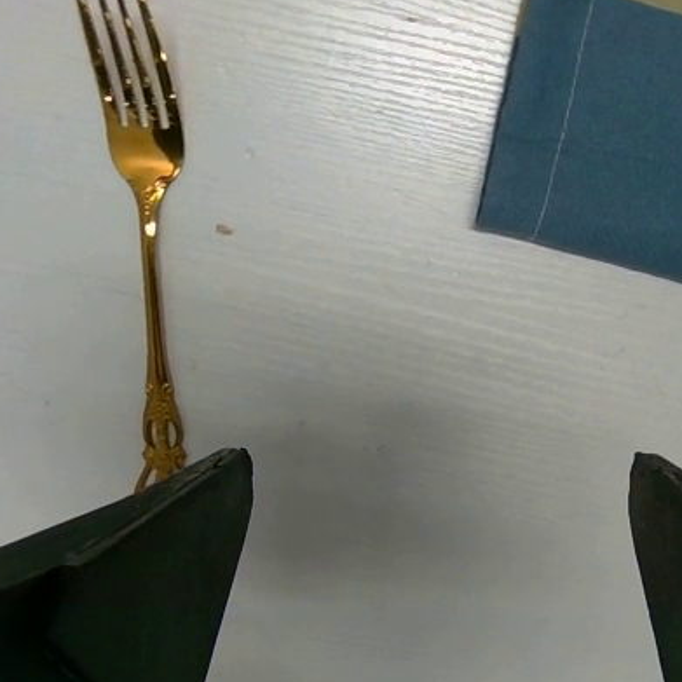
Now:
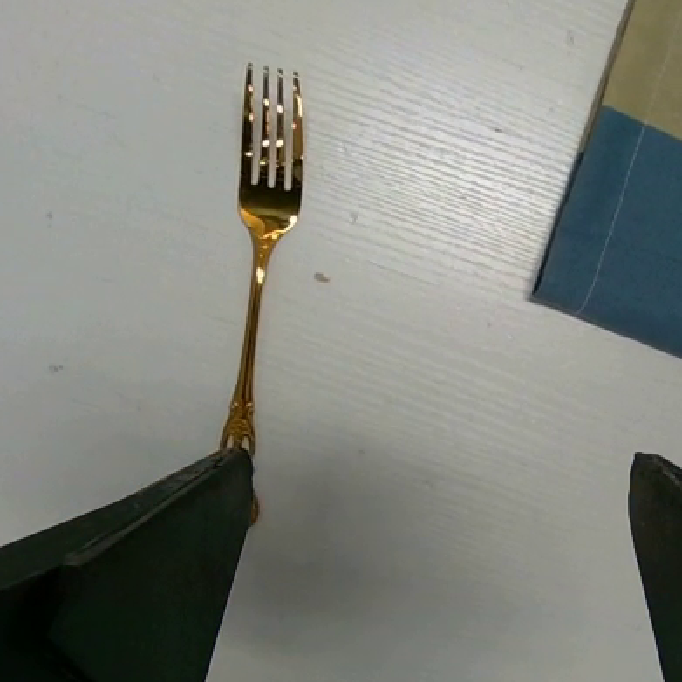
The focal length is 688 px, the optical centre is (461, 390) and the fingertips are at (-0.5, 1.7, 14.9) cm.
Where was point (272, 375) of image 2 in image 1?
[187, 348]
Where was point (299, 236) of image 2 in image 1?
[188, 183]
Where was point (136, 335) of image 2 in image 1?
[24, 321]
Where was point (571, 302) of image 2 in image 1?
[522, 226]
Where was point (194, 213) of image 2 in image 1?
[61, 170]
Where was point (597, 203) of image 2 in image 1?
[543, 99]
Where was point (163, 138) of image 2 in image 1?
[2, 81]
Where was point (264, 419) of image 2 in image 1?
[187, 399]
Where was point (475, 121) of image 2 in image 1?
[381, 11]
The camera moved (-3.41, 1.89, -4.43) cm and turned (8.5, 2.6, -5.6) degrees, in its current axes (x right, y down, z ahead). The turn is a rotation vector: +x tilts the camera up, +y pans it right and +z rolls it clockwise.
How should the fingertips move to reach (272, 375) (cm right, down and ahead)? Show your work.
In image 1: (187, 348)
Lens distortion: small
Without the rotation = (187, 348) rotated by (-8.5, -2.6, 5.6) degrees = (151, 422)
Disparity in x = 151 - 272 = -121 px
Pixels from centre = 151 - 461 = -310 px
Depth = (focal length * move right - pixels from centre * move ahead) / disparity = (688 * (-3.41) - (-310) * (-4.43)) / (-121) = (-2346.08 - 1373.3) / (-121) = -3719.38 / (-121) = 30.7 cm
Right of the camera = (x - centre x) * depth / focal length = (272 - 461) * 30.7 / 688 = -8.4 cm
Down from the camera = (y - centre y) * depth / focal length = (375 - 390) * 30.7 / 688 = -0.7 cm
Offset = (right, down, depth) - fingertips = (-8.4, -0.7, 30.7) - (-0.5, 1.7, 14.9) = (-7.9, -2.4, 15.8) cm
Is that point where the fingertips would close? no
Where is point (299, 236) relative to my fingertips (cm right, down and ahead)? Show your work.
In image 1: (188, 183)
Lens distortion: small
Without the rotation = (188, 183) rotated by (-8.5, -2.6, 5.6) degrees = (178, 261)
Disparity in x = 178 - 299 = -121 px
Pixels from centre = 178 - 461 = -283 px
Depth = (focal length * move right - pixels from centre * move ahead) / disparity = (688 * (-3.41) - (-283) * (-4.43)) / (-121) = (-2346.08 - 1253.69) / (-121) = -3599.77 / (-121) = 29.8 cm
Right of the camera = (x - centre x) * depth / focal length = (299 - 461) * 29.8 / 688 = -7.0 cm
Down from the camera = (y - centre y) * depth / focal length = (236 - 390) * 29.8 / 688 = -6.7 cm
Offset = (right, down, depth) - fingertips = (-7.0, -6.7, 29.8) - (-0.5, 1.7, 14.9) = (-6.5, -8.4, 14.9) cm
Is that point where the fingertips would close? no
